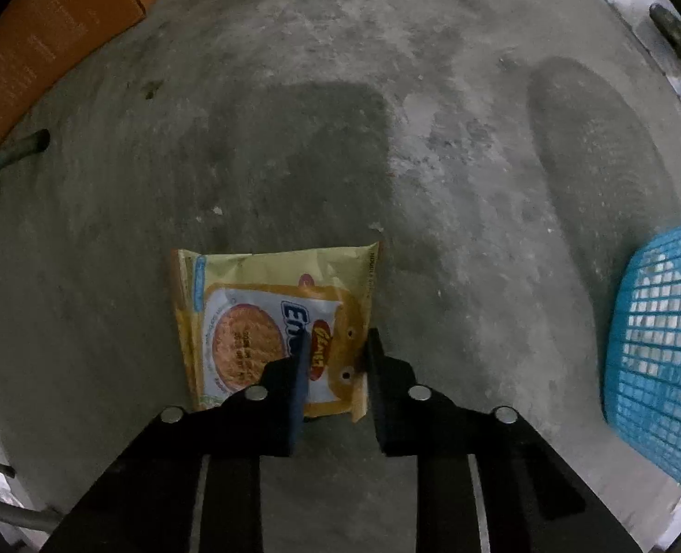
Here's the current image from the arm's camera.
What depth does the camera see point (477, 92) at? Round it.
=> 10 centimeters.
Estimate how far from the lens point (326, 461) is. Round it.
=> 10 centimeters.
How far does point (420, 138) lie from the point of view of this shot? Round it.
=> 10 centimeters.
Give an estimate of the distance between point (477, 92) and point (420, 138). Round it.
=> 4 centimeters.
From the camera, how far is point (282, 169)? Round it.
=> 10 centimeters.
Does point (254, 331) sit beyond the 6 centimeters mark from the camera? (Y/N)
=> Y.
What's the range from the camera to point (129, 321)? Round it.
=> 11 centimeters.
